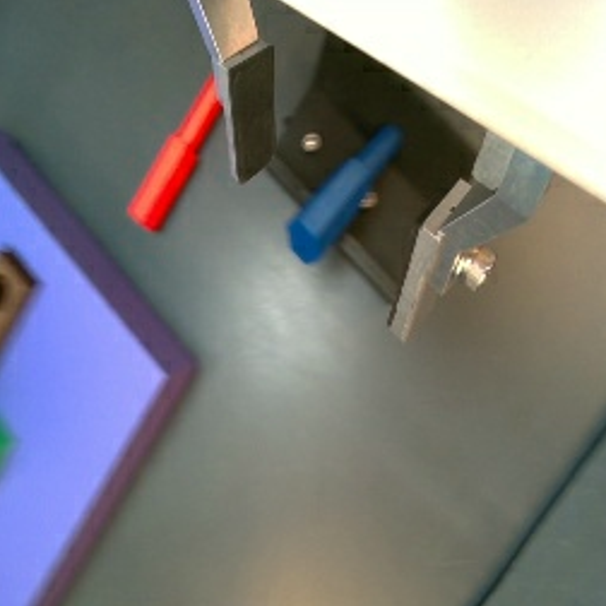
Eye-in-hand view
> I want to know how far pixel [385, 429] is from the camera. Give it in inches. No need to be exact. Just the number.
11
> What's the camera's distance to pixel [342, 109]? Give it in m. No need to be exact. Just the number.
0.27
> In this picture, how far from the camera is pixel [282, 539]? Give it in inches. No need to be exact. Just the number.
11
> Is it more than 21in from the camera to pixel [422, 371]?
no
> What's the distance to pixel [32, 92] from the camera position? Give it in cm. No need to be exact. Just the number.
31
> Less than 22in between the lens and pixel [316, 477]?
yes
